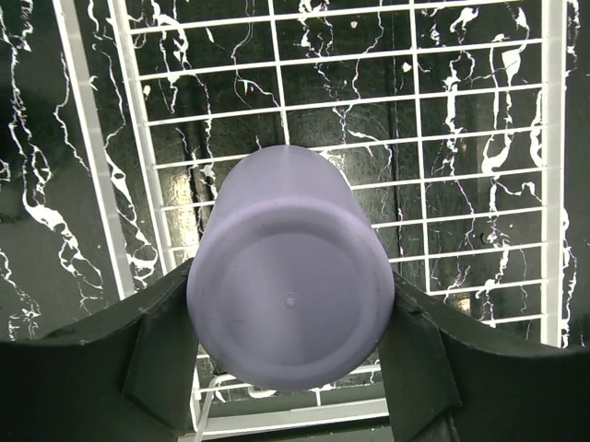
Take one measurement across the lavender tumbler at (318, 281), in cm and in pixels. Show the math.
True span ~ 5.9 cm
Endpoints: (203, 237), (391, 309)
Apparent span = sqrt((391 - 203)**2 + (309 - 237)**2) = 201 px
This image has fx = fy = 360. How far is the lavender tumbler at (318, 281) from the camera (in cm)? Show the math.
Depth = focal length * true span / apparent span = 360 * 5.9 / 201 = 10.6 cm
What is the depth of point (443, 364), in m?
0.07
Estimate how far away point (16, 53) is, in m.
0.25
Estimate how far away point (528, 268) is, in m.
0.30
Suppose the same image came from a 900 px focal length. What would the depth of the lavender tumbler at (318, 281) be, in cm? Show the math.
Depth = focal length * true span / apparent span = 900 * 5.9 / 201 = 26.4 cm
